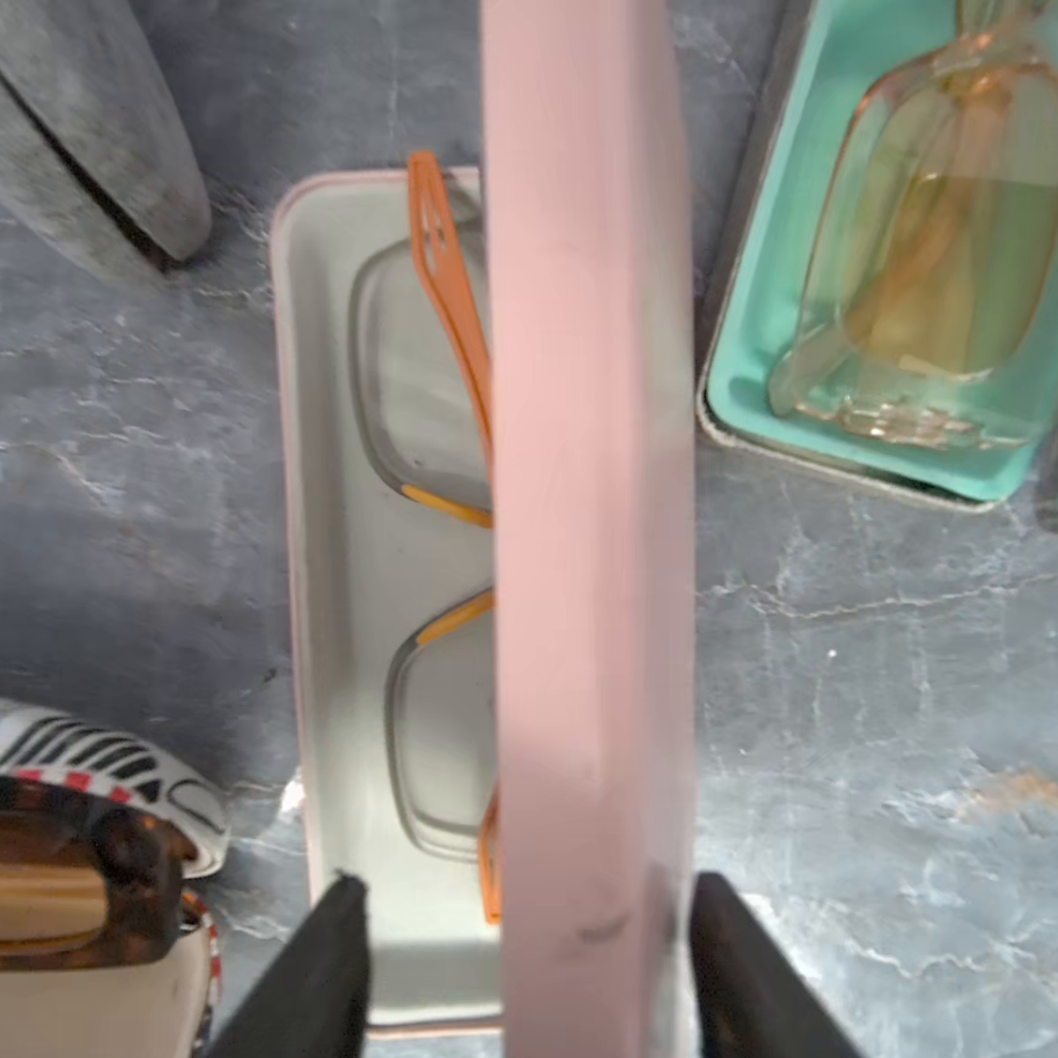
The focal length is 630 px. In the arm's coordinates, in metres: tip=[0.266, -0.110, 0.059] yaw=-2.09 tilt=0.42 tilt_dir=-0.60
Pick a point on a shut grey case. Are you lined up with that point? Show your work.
Shut grey case: pixel (45, 105)
Going straight down, the gripper lands at: (513, 909)
Gap right in the picture ~ -0.063 m
Gap up in the picture ~ 0.109 m
Picture right, in the arm's axes = (cos(yaw), sin(yaw)) = (cos(-2.09), sin(-2.09)) = (-0.496, -0.868)
Picture up, in the arm's axes = (-sin(yaw), cos(yaw)) = (0.868, -0.496)
Move = gap right * picture right + gap up * picture up = -0.063 * (-0.496, -0.868) + 0.109 * (0.868, -0.496) = (0.126, 0.001) m
Goal = tip + move = (0.266, -0.110) + (0.126, 0.001) = (0.392, -0.109) m
Distance to move = sqrt(0.126**2 + 0.001**2) = 0.126 m
Lined up (within 0.02 m)? 0.126 >= 0.02, so no
